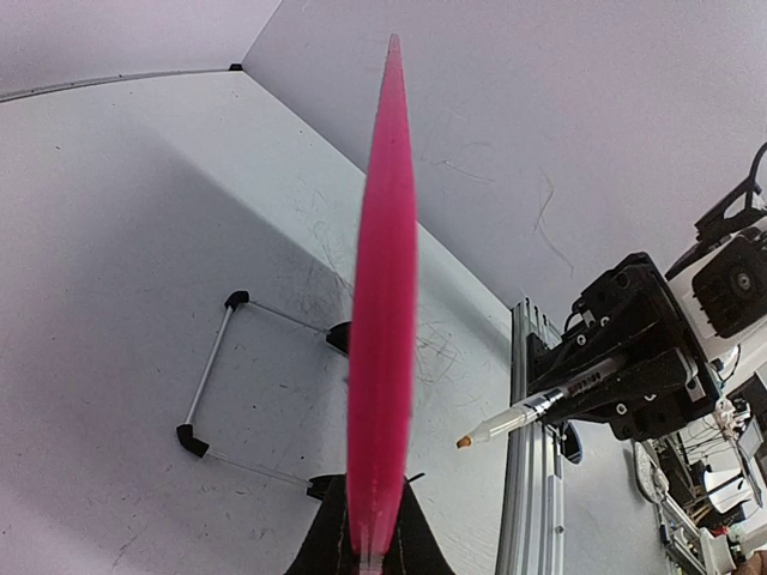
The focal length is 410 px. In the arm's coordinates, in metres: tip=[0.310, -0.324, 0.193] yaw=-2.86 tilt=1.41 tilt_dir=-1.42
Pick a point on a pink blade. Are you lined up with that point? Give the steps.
Pink blade: at (381, 300)
Where the gripper would land if lowered straight down: (188, 567)
Gap right in the image ≈ -0.038 m (as if seen from straight overhead; perspective puts the point's pixel right of the landing spot)
Gap up in the image ≈ -0.003 m
Image right, in the arm's axes = (cos(yaw), sin(yaw)) = (cos(-2.86), sin(-2.86)) = (-0.961, -0.278)
Image up, in the arm's axes = (-sin(yaw), cos(yaw)) = (0.278, -0.961)
Move = gap right × image right + gap up × image up = -0.038 × (-0.961, -0.278) + (-0.003) × (0.278, -0.961) = (0.036, 0.013) m
New position = tip + move = (0.310, -0.324) + (0.036, 0.013) = (0.346, -0.311) m
Length of the move = √(0.036² + 0.013²) = 0.038 m
Lined up (within 0.02 m)? 0.038 ≥ 0.02, so no
